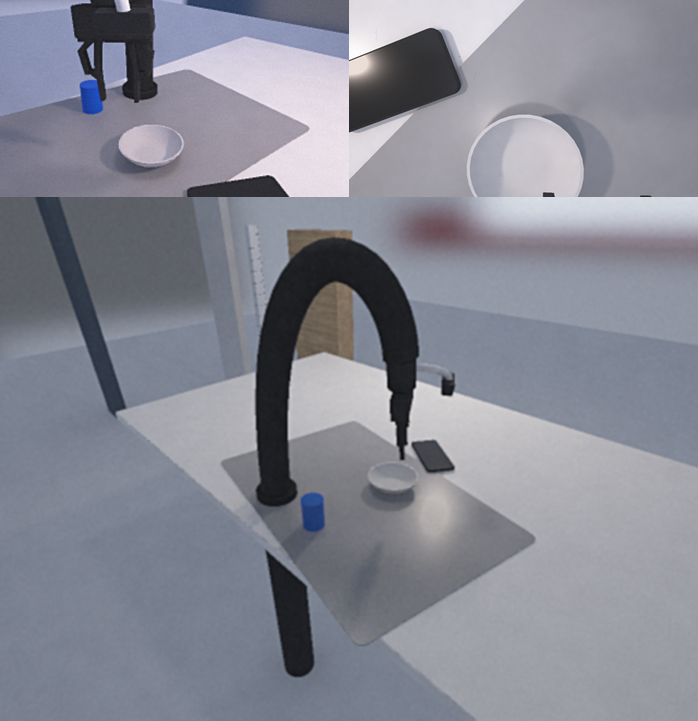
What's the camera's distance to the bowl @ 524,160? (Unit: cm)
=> 24 cm.
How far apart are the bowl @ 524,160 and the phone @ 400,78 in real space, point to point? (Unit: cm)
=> 16 cm.
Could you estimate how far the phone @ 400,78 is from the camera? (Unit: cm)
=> 24 cm.
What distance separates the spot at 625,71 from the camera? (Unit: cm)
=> 23 cm.
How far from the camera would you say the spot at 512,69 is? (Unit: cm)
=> 24 cm.
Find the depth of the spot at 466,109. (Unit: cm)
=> 25 cm.
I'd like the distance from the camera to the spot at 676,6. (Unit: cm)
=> 22 cm.
